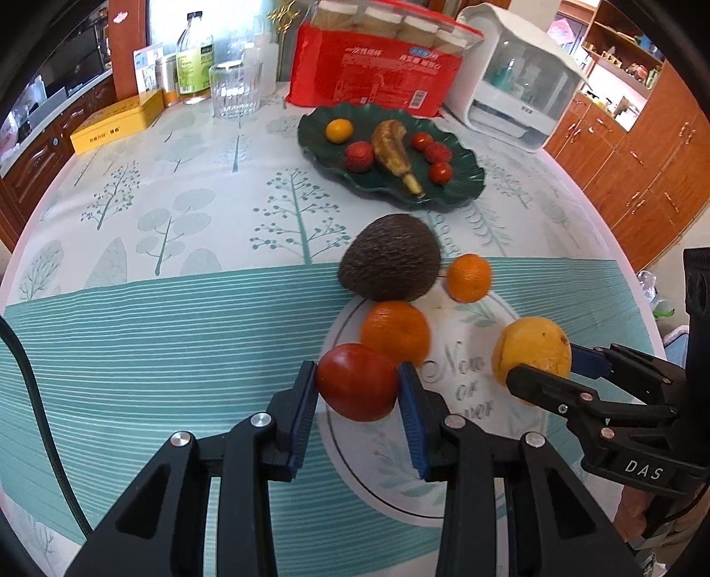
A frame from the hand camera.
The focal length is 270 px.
> Would the red tomato at <356, 379> overhang the gripper less than the dark avocado does?
Yes.
> Assuming they are the same real size, which would fill more of this camera's frame, the dark avocado or the red tomato at <356, 379>?
The red tomato.
> If you swept your eyes down from the top edge of the picture, which of the dark avocado or the red tomato at <356, 379> would you come to first?
The dark avocado.
> Assuming the red tomato at <356, 379> and the dark avocado were identical in real size, which would cover more pixels, the red tomato at <356, 379> or the dark avocado?
The red tomato.
> To describe the red tomato at <356, 379> compared to the dark avocado in real life, which word is inaccurate, smaller or bigger?
Bigger.
